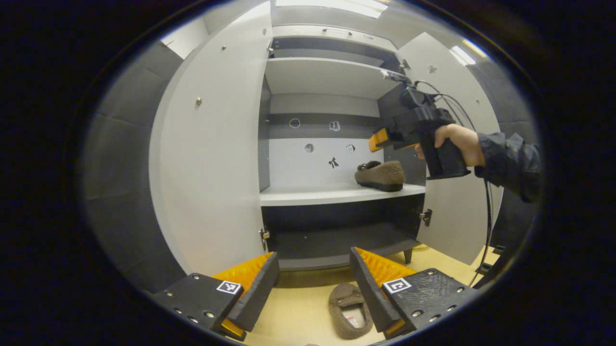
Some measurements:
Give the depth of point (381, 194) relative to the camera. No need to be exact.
17 inches.
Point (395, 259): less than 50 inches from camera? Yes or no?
Yes.
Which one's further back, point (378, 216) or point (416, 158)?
Point (378, 216).
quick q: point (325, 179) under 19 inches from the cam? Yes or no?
No.
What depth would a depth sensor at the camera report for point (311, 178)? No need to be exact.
29 inches.
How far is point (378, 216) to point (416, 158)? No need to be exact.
16 inches.
